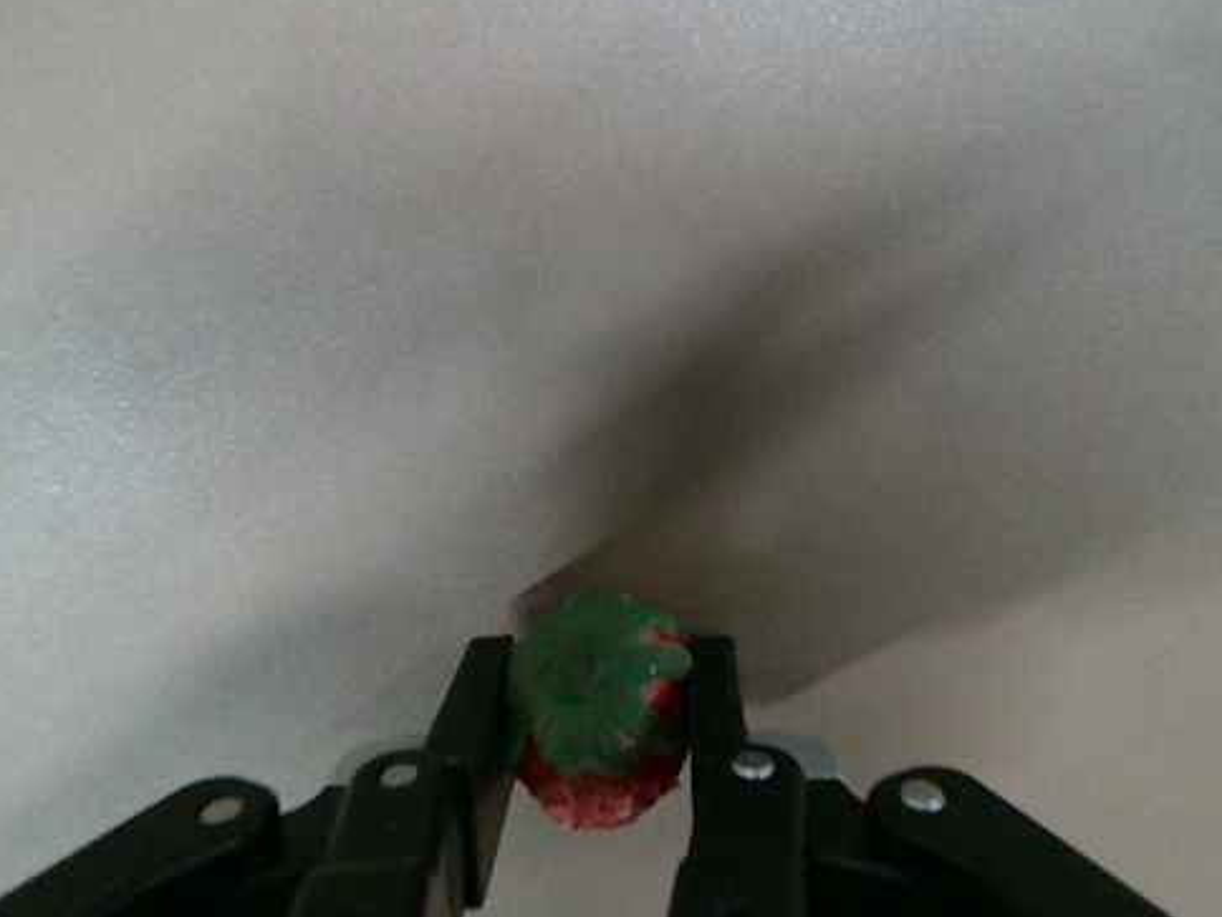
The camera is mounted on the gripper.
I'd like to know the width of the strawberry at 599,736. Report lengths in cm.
2.5cm
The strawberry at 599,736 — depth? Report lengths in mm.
131mm
